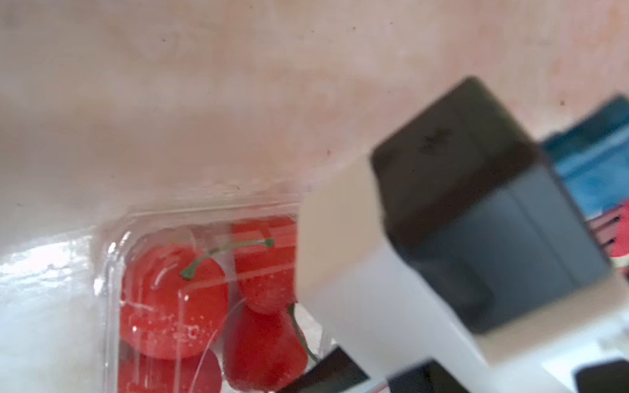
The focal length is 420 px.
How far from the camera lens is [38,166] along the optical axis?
0.129 metres

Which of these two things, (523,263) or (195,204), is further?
(195,204)

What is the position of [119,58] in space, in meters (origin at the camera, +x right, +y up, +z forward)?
(-0.067, 0.044, 0.137)

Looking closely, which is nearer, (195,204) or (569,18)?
(195,204)

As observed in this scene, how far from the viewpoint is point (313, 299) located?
7.1 centimetres

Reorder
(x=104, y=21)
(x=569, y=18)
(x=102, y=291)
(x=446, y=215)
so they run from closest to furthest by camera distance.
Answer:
(x=446, y=215) → (x=104, y=21) → (x=102, y=291) → (x=569, y=18)

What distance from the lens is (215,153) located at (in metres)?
0.169

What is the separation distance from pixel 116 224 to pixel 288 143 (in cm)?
8.1

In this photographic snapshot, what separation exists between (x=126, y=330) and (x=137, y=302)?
11 mm

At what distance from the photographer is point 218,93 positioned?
164 millimetres

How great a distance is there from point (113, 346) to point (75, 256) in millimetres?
40

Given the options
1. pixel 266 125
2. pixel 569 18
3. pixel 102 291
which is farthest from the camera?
pixel 569 18

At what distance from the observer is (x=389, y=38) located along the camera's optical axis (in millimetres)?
218

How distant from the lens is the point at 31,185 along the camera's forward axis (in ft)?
0.423

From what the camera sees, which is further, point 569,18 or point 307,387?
point 569,18

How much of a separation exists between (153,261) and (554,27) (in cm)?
34.1

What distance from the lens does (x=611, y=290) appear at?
0.066 meters

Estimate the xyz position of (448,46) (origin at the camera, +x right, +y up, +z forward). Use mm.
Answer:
(79, 84, 253)

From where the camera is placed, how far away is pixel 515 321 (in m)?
0.072

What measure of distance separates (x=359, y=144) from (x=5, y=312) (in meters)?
0.167

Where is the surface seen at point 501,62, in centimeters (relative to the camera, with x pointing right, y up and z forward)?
(12.8, 8.7, 29.6)

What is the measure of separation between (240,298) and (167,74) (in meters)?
0.083

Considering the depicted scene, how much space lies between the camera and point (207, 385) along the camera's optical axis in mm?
153
